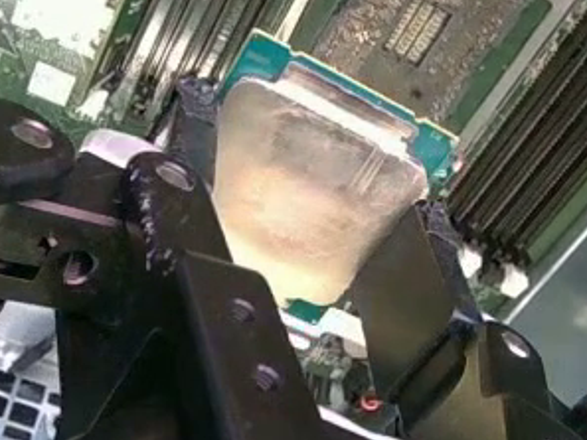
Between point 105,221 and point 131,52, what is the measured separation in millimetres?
148

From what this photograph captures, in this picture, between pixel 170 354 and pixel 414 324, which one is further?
pixel 414 324

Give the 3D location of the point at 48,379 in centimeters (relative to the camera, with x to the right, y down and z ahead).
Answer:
(-10.5, 6.9, 33.0)

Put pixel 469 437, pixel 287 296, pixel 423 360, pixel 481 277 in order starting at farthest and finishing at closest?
pixel 481 277 → pixel 287 296 → pixel 423 360 → pixel 469 437

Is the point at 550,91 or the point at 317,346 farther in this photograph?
the point at 317,346

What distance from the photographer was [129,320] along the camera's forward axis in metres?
0.097

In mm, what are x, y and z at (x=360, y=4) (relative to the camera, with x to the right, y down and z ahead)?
(20, -64, 237)

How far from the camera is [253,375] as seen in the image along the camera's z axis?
7.7cm

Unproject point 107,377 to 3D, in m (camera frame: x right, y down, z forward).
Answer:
(-0.023, 0.020, 0.098)

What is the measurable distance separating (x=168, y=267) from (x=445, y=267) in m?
0.062

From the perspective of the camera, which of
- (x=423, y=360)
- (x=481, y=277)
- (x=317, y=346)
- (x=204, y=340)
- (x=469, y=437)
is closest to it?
(x=204, y=340)

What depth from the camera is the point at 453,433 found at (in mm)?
108

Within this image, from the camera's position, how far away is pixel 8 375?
325 mm

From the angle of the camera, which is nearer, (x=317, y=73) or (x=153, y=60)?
(x=317, y=73)

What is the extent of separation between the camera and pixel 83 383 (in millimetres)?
101

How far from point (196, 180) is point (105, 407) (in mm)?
37

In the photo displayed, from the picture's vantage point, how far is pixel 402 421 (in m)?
0.125

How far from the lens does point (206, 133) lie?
130mm

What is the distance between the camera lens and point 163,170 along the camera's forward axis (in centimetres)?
11.3

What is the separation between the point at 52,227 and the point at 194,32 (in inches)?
6.00

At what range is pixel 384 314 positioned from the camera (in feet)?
0.470

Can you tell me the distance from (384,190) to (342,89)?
2.1cm

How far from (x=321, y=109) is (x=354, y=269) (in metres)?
0.035
